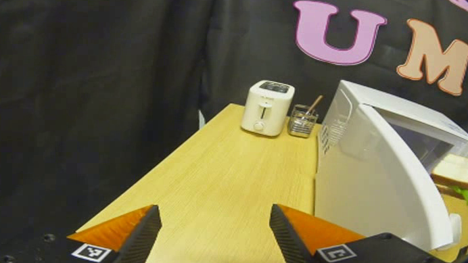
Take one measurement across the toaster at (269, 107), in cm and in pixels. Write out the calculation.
True size ~ 12.9 cm
Opposite edges: (245, 101), (287, 113)
Size in the image = sqrt((287 - 245)**2 + (113 - 101)**2) = 44 px
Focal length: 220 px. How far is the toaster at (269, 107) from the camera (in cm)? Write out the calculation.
Depth = focal length * true size / size in the image = 220 * 12.9 / 44 = 64.5 cm
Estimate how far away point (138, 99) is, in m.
0.600
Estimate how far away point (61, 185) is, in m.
0.430
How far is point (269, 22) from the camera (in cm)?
68.3
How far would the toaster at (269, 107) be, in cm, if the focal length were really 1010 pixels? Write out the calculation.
Depth = focal length * true size / size in the image = 1010 * 12.9 / 44 = 296.1 cm
